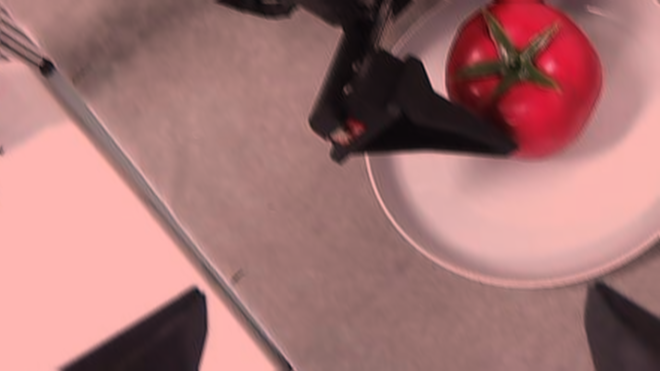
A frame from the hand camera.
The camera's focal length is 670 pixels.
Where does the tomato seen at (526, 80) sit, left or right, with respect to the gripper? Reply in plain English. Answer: Right.
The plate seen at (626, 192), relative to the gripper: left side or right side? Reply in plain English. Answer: I'm going with right.
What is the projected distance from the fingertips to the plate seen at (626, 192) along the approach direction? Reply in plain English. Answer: That'd be 207 mm.
